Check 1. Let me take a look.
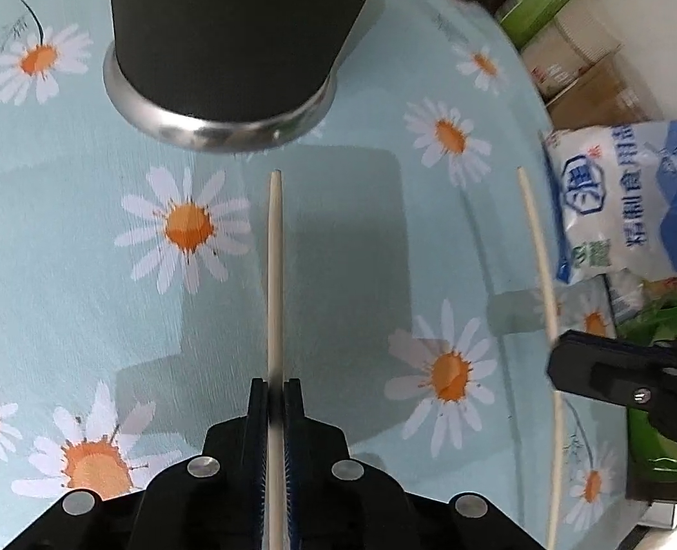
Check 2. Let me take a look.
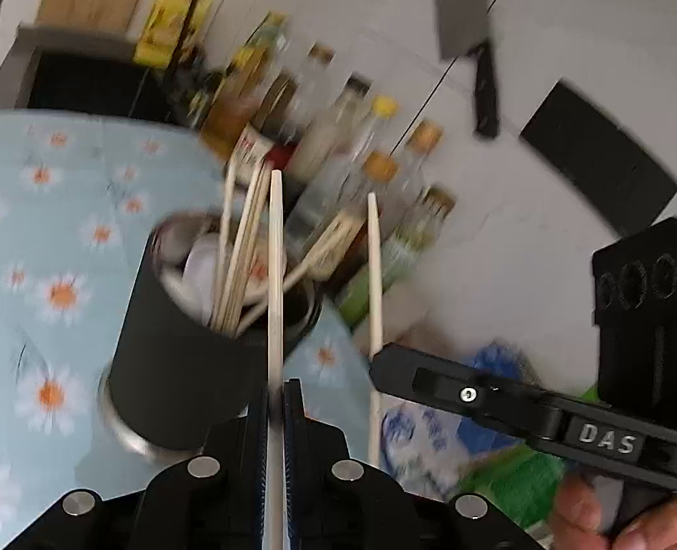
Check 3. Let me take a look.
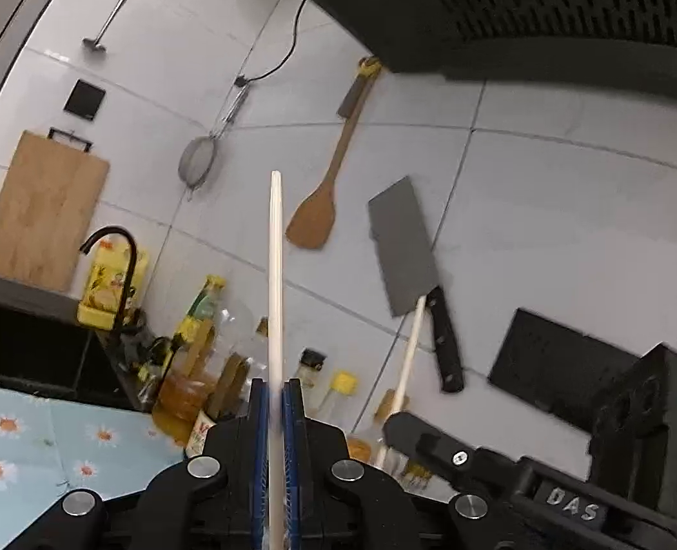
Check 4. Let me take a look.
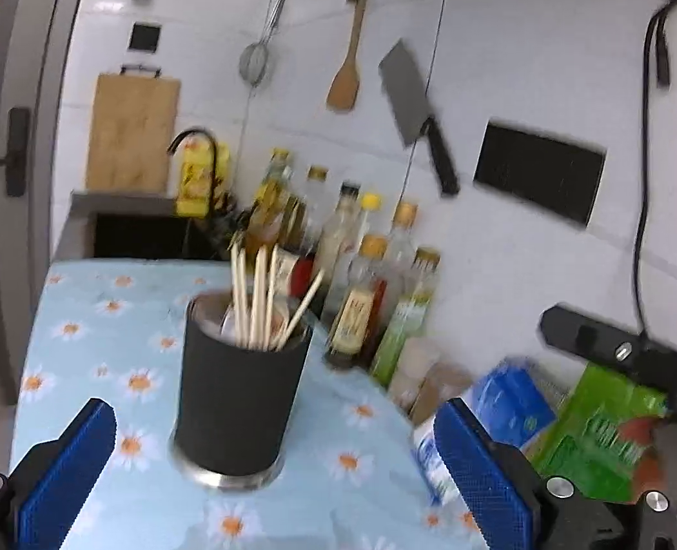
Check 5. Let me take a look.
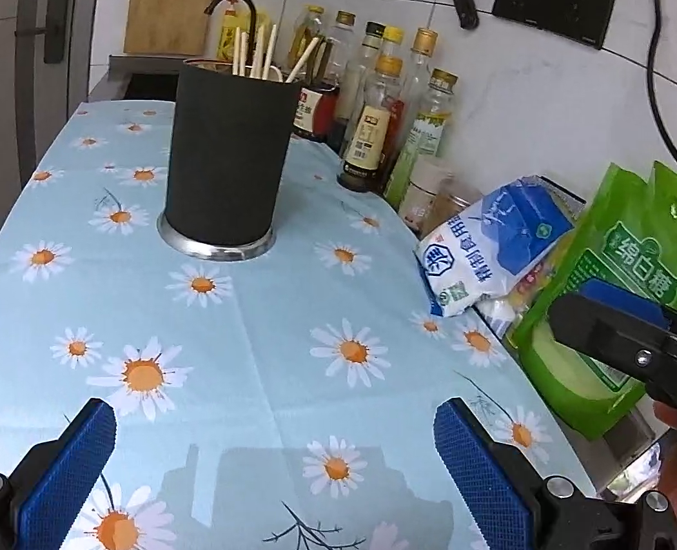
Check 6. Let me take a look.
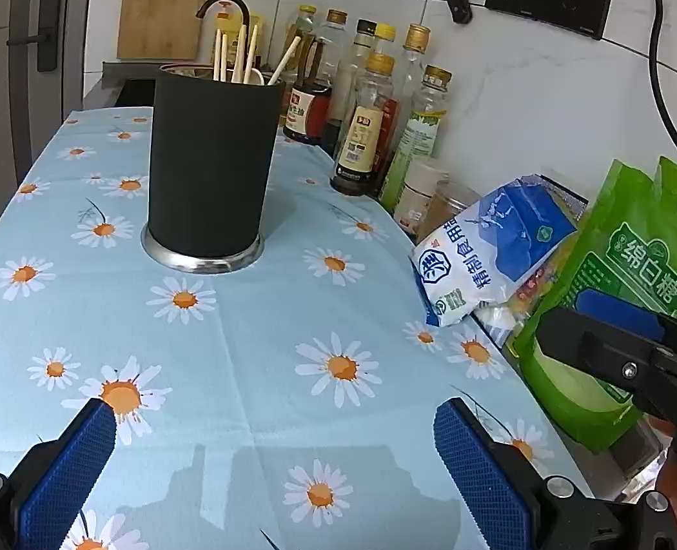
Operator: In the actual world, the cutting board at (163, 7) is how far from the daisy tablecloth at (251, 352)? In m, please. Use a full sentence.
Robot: The cutting board at (163, 7) and the daisy tablecloth at (251, 352) sit about 1.170 meters from each other.
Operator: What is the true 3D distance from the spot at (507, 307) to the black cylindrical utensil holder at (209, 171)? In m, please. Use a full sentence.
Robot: Taking depth into account, the spot at (507, 307) and the black cylindrical utensil holder at (209, 171) are 0.292 meters apart.
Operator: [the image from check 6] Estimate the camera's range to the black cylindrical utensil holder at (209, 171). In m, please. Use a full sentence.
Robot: Looking through the camera, the black cylindrical utensil holder at (209, 171) is about 0.289 meters away.
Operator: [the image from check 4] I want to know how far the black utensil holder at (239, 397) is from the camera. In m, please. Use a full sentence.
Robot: Relative to the camera, the black utensil holder at (239, 397) sits at a depth of 0.295 meters.
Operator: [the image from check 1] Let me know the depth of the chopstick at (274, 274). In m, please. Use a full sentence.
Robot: From where the picture was taken, the chopstick at (274, 274) is about 0.144 meters away.
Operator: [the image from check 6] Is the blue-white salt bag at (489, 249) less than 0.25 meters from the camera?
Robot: no
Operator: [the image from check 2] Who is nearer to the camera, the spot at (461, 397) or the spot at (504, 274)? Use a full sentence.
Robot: The nearer to the camera, of the spot at (461, 397) and the spot at (504, 274), is the spot at (461, 397).
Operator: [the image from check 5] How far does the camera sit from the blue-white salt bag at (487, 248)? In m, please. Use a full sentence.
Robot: Seen from the camera, the blue-white salt bag at (487, 248) lies at a depth of 0.395 meters.
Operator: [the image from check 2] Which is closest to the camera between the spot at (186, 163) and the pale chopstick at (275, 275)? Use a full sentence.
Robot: Between the spot at (186, 163) and the pale chopstick at (275, 275), the one closer to the camera is the pale chopstick at (275, 275).
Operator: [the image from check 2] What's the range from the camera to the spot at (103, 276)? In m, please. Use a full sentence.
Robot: The distance from the camera to the spot at (103, 276) is 0.350 meters.
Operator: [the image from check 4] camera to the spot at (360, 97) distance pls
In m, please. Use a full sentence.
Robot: The spot at (360, 97) is at a depth of 0.714 meters.
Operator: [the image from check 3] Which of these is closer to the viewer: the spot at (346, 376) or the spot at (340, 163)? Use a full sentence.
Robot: When the spot at (346, 376) and the spot at (340, 163) are compared by distance to the camera, the closer is the spot at (346, 376).
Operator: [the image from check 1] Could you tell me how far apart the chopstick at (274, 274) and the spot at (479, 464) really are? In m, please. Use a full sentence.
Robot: The 3D distance between the chopstick at (274, 274) and the spot at (479, 464) comes to 0.136 meters.
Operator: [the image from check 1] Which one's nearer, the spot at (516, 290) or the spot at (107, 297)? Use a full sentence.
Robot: Looking at the spot at (516, 290) and the spot at (107, 297), what sits nearer the lens is the spot at (107, 297).
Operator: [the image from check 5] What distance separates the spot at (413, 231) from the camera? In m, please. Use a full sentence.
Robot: The camera sees the spot at (413, 231) at a depth of 0.506 meters.
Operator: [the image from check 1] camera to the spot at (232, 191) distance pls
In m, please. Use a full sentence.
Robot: Looking through the camera, the spot at (232, 191) is about 0.162 meters away.
